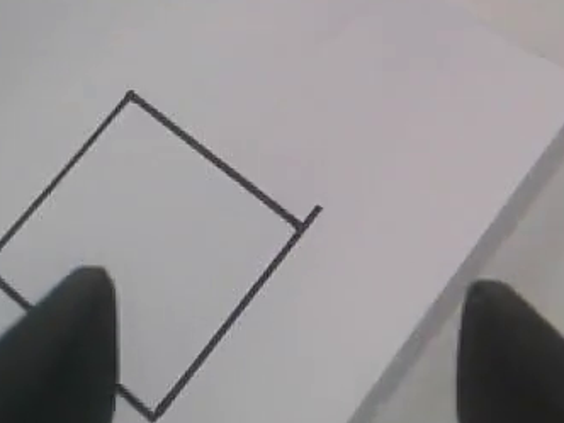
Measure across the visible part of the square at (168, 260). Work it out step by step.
Physical size ≈ 8.6 cm
Endpoints: (58, 173), (239, 317)
Apparent size = √((239 − 58)² + (317 − 173)²) = 231 px
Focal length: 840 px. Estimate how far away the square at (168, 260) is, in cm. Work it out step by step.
Depth = focal length × physical size / apparent size = 840 × 8.6 / 231 = 31.3 cm
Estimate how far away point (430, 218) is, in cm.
29.6
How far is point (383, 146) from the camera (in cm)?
30.7
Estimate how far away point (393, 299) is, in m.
0.29
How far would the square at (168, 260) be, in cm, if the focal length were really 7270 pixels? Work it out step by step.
Depth = focal length × physical size / apparent size = 7270 × 8.6 / 231 = 270.7 cm
